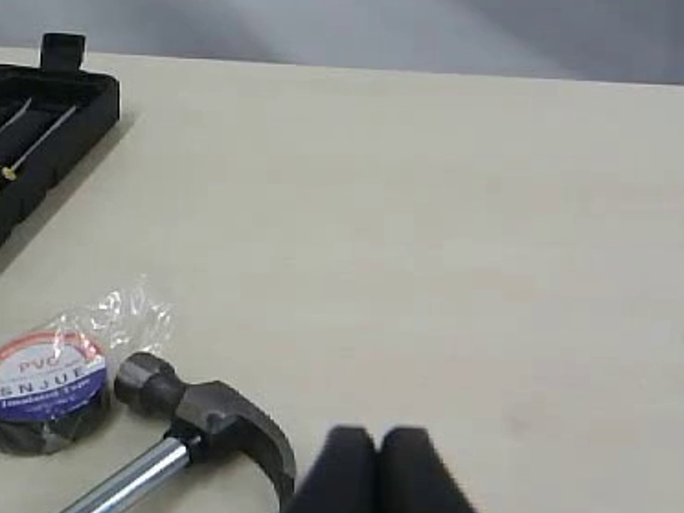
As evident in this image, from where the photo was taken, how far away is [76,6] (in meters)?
0.897

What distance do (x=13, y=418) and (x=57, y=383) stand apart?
0.023 m

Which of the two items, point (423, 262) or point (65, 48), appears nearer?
point (423, 262)

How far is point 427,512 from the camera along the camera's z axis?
0.301 feet

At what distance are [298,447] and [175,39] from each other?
0.636 meters

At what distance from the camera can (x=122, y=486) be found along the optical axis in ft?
1.046

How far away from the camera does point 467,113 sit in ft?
1.998

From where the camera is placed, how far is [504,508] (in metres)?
0.333

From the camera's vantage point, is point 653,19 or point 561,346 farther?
point 653,19

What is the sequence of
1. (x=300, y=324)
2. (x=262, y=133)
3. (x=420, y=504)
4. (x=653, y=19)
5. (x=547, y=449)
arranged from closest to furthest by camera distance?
(x=420, y=504) → (x=547, y=449) → (x=300, y=324) → (x=262, y=133) → (x=653, y=19)

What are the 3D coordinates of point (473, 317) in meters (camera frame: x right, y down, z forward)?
(0.062, 0.029, 0.426)

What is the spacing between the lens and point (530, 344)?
410 mm

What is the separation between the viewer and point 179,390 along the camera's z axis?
35.2 centimetres

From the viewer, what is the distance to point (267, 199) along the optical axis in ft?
1.684

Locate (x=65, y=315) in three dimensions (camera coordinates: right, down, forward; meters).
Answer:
(-0.128, 0.027, 0.423)

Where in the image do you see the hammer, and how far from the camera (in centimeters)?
(118,484), 31.9 centimeters

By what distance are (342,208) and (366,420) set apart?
16.7 centimetres

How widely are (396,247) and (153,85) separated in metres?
0.256
